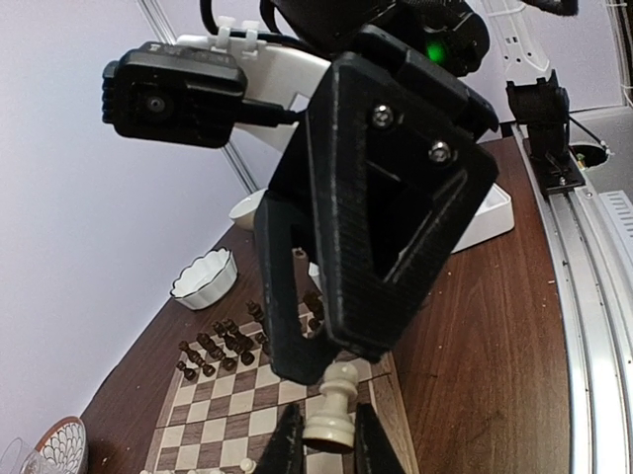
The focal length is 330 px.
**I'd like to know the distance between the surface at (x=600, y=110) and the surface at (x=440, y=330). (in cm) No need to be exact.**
62 cm

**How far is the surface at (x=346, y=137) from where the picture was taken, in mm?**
81 mm

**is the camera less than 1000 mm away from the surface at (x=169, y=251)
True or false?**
True

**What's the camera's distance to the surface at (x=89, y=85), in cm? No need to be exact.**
57 cm

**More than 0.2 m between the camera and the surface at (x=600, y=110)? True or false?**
True

